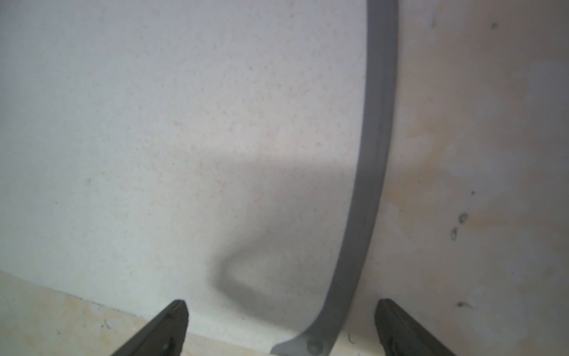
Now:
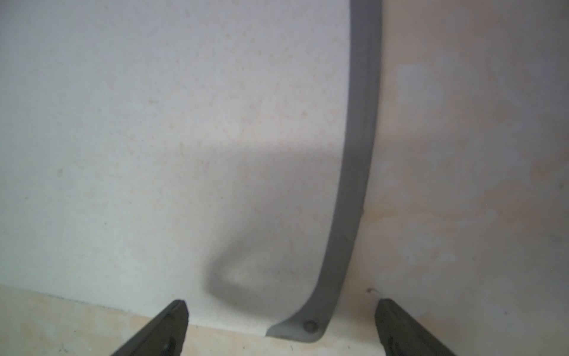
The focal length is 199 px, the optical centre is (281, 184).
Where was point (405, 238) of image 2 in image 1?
[516, 250]
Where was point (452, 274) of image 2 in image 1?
out of view
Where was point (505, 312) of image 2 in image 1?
out of view
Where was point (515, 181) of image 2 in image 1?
out of view
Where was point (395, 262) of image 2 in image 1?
[499, 275]
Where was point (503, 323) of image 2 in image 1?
out of view
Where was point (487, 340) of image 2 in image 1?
out of view
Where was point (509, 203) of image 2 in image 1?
out of view
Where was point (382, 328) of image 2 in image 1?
on the gripper
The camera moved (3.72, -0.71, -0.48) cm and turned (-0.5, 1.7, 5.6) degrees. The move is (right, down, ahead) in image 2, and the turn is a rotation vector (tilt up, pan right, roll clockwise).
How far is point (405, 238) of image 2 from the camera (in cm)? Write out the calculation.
Same point in image 1: (516, 250)
Lens distortion: small
Without the rotation = (516, 250) rotated by (0.5, -1.7, -5.6) degrees = (507, 224)
Parallax in x = 507 - 405 = 102 px
Pixels from centre = 507 - 281 = 226 px
Depth = (focal length * move right - pixels from centre * move ahead) / parallax = (199 * 3.72 - 226 * (-0.48)) / 102 = (740.28 - (-108.48)) / 102 = 848.76 / 102 = 8.3 cm
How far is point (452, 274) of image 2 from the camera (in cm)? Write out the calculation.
Same point in image 1: out of view, so can't triangulate
Depth ≈ 8.2 cm
